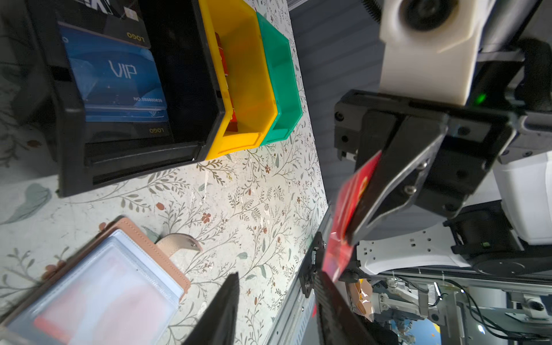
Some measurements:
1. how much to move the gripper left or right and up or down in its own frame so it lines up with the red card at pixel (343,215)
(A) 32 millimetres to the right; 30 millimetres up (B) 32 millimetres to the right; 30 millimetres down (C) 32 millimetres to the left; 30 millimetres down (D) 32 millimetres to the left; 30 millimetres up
A
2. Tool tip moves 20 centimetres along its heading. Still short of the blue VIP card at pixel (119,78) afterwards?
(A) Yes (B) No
B
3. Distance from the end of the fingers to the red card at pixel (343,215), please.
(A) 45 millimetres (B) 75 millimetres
A
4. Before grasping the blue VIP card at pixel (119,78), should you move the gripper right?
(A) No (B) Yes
A
